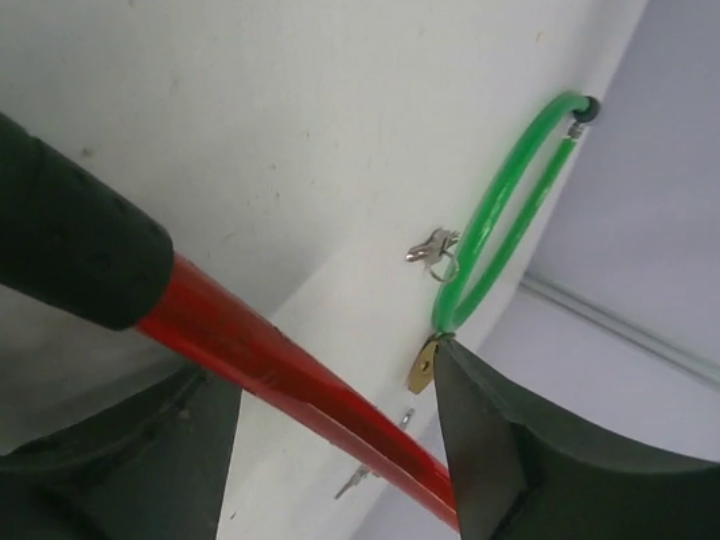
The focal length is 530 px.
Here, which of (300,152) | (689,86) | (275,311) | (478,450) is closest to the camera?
(478,450)

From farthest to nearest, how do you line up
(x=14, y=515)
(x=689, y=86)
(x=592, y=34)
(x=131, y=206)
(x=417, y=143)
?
(x=689, y=86) → (x=592, y=34) → (x=417, y=143) → (x=131, y=206) → (x=14, y=515)

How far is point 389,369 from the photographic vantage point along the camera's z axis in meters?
0.350

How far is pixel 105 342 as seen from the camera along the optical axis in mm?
106

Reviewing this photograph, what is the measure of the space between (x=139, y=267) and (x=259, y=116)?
2.04 inches

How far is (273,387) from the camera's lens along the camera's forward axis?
110 mm

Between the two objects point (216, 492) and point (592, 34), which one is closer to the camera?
point (216, 492)

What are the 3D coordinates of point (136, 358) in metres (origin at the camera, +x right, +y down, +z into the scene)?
(-0.051, 0.020, 0.117)

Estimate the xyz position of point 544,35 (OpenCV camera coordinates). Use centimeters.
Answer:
(9.4, -12.0, 27.4)

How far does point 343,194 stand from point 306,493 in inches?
8.96

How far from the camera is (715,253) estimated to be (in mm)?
730

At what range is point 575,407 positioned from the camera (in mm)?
813

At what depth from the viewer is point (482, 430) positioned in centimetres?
9.8

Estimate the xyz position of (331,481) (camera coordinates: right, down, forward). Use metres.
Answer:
(-0.021, 0.153, 0.373)

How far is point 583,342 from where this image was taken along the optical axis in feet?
2.917

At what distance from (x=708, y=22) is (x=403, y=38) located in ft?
1.959

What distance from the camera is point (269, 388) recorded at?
0.110 meters

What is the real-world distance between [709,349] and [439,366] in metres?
0.867

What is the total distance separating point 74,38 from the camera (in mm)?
73

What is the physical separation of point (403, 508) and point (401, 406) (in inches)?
12.34

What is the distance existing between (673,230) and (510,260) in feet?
0.944

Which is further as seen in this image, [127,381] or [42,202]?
[127,381]

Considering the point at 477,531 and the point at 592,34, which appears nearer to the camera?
the point at 477,531
